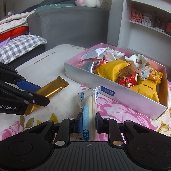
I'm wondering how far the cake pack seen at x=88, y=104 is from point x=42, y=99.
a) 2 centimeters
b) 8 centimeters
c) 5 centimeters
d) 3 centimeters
b) 8 centimeters
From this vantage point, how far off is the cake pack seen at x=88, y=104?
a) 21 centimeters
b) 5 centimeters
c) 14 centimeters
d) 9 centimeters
c) 14 centimeters
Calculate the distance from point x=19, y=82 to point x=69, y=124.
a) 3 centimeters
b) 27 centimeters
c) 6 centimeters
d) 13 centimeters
d) 13 centimeters
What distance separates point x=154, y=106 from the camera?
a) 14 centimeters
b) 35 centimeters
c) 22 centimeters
a) 14 centimeters
